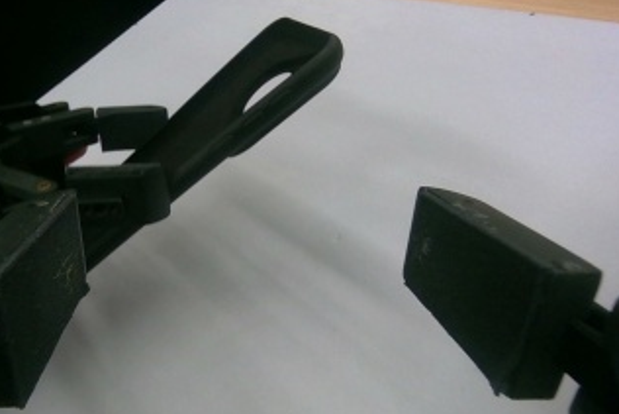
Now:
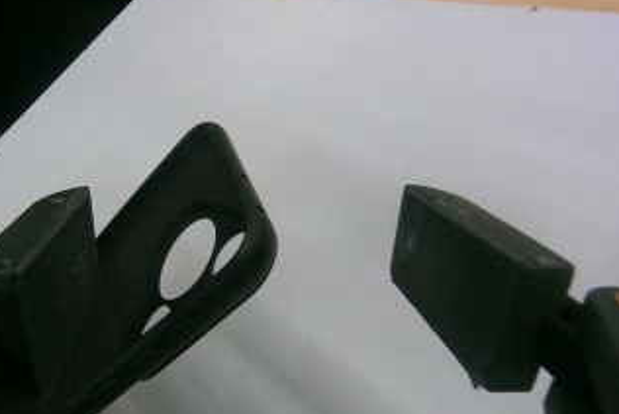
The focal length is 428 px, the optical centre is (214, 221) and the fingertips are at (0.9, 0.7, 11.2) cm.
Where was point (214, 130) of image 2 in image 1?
[289, 25]
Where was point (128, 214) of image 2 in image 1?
[211, 88]
